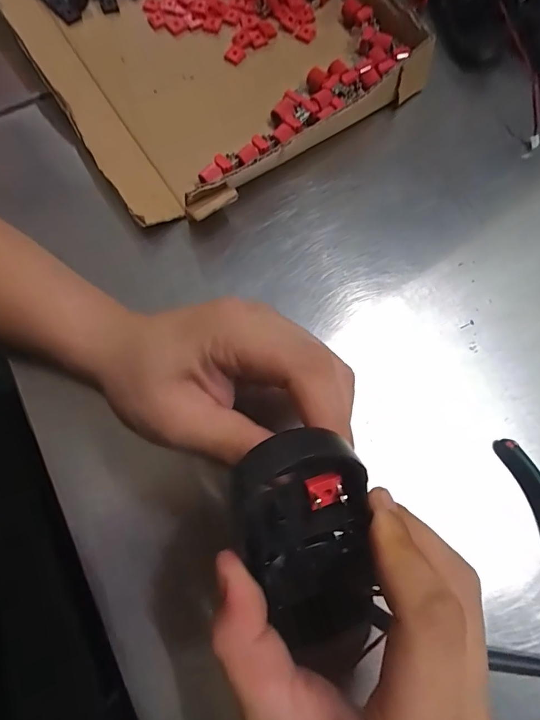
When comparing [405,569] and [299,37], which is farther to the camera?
[299,37]

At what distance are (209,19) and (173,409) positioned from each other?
35.1cm

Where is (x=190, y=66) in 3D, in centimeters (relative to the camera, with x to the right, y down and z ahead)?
(-6.2, -23.3, 34.9)

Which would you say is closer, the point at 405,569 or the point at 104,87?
the point at 405,569

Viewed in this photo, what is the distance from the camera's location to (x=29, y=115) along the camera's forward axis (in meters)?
0.349

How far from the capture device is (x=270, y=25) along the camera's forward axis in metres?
0.357

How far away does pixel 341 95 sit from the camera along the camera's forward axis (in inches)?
12.70

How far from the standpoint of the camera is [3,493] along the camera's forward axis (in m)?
0.548

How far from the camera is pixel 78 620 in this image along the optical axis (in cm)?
53.4

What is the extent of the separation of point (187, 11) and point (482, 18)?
0.238 m

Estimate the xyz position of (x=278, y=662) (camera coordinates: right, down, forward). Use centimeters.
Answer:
(0.3, 10.2, 13.4)

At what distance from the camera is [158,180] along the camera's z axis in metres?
0.317

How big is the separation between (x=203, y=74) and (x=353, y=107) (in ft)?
0.430

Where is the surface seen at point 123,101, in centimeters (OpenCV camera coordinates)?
(-11.2, -19.7, 33.9)

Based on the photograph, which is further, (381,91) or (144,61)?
(144,61)

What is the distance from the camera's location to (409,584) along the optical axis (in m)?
0.124

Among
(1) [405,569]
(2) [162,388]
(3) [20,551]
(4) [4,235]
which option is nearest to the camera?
(1) [405,569]

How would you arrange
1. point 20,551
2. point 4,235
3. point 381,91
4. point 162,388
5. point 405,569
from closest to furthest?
point 405,569, point 162,388, point 4,235, point 381,91, point 20,551

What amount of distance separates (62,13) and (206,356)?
36.3cm

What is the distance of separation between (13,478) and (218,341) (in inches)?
20.55

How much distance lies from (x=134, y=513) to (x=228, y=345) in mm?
216

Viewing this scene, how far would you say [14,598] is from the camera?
528mm

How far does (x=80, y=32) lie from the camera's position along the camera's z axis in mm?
357
